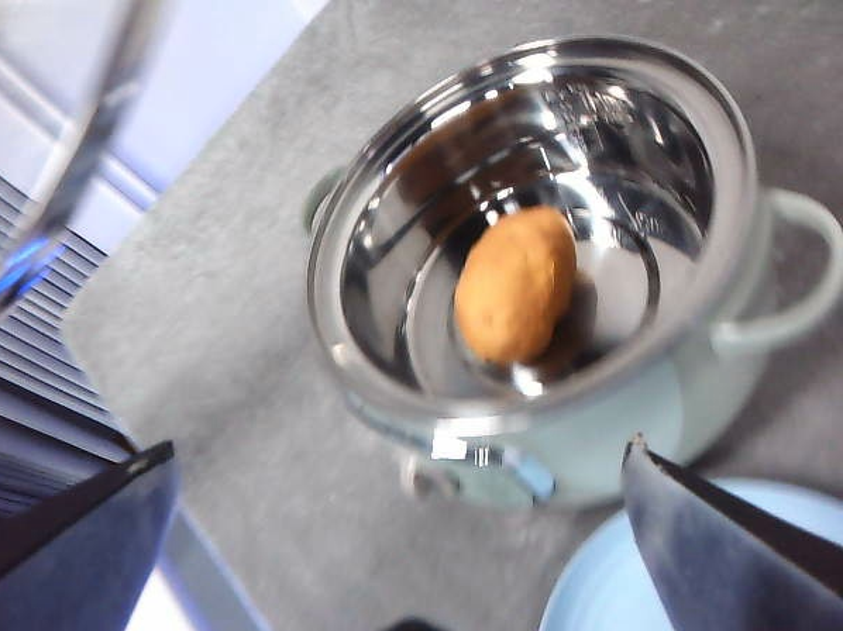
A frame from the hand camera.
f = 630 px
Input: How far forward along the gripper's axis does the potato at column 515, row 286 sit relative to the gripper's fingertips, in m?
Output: 0.211m in the pointing direction.
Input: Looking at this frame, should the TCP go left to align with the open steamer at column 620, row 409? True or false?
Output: False
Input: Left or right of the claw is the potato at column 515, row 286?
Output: From what I can see, right.
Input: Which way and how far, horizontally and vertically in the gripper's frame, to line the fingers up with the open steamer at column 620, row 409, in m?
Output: You'd move 0.093m to the right and 0.055m down.
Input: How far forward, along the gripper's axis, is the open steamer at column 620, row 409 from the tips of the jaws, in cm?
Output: 12.6cm in the pointing direction.
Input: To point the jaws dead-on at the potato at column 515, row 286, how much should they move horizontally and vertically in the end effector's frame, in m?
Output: It's 0.061m to the right and 0.026m down.
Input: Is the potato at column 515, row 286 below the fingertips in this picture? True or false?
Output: False.
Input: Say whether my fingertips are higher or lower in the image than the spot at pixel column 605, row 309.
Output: In the image, the fingertips appear lower than the spot at pixel column 605, row 309.
